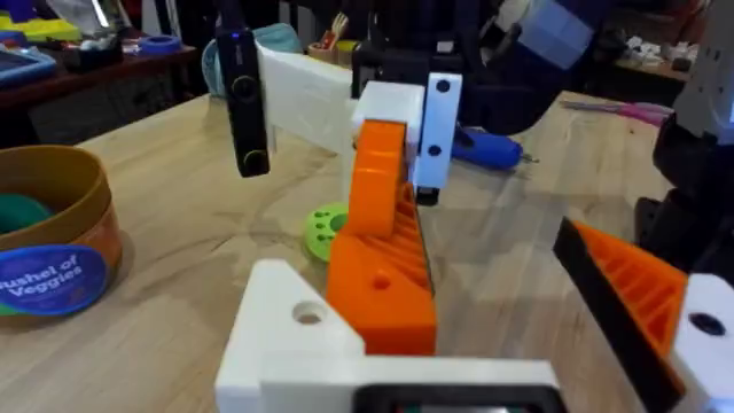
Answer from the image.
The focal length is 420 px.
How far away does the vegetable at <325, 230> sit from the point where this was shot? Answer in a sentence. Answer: The vegetable at <325, 230> appears at a camera distance of 0.406 m.
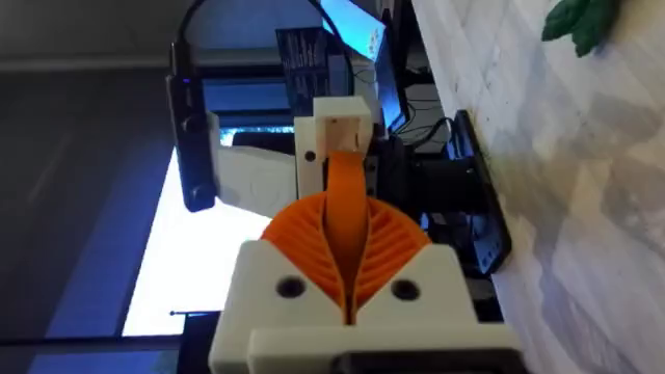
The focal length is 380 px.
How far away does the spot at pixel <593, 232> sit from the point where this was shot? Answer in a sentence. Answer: The spot at pixel <593, 232> appears at a camera distance of 0.246 m.
